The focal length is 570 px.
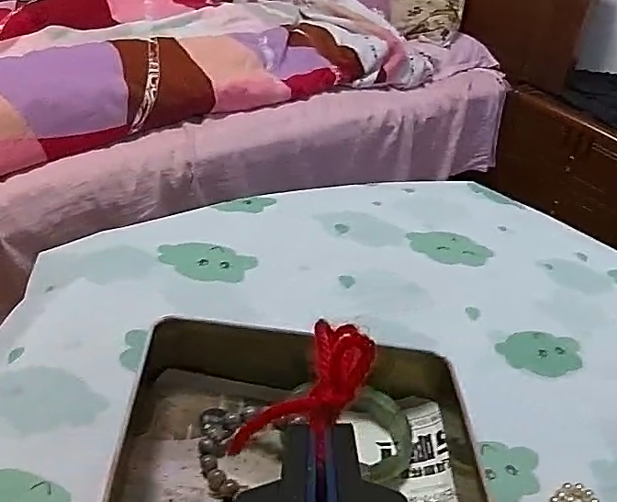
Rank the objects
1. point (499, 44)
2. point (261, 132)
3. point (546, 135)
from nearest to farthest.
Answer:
point (261, 132) < point (546, 135) < point (499, 44)

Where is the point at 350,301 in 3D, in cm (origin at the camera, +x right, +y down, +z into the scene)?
(2.7, 3.2, 36.7)

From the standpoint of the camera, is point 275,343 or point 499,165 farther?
point 499,165

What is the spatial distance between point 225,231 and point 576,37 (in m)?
1.578

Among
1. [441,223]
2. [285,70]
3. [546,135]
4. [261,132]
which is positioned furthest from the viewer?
[546,135]

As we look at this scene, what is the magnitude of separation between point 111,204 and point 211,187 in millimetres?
193

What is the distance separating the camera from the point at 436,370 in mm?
274

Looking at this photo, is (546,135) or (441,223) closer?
(441,223)

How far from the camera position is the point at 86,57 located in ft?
2.790

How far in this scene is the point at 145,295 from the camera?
13.20 inches

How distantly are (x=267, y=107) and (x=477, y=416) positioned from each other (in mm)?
895

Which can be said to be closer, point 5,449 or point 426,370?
point 5,449

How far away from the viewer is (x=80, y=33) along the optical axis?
98.6 centimetres

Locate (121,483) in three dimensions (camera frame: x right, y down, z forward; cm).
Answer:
(-7.6, 9.3, 20.7)

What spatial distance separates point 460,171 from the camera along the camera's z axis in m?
1.582

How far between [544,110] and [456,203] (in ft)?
4.099

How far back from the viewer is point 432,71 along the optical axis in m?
1.516

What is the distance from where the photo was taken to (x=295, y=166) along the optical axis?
1084 mm

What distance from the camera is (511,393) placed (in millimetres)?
315

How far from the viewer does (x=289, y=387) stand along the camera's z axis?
0.285 meters

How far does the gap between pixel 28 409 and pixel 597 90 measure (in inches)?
70.73

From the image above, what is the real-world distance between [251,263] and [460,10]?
159.0 centimetres

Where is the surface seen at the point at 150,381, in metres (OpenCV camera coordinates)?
(-0.079, 0.063, 0.267)
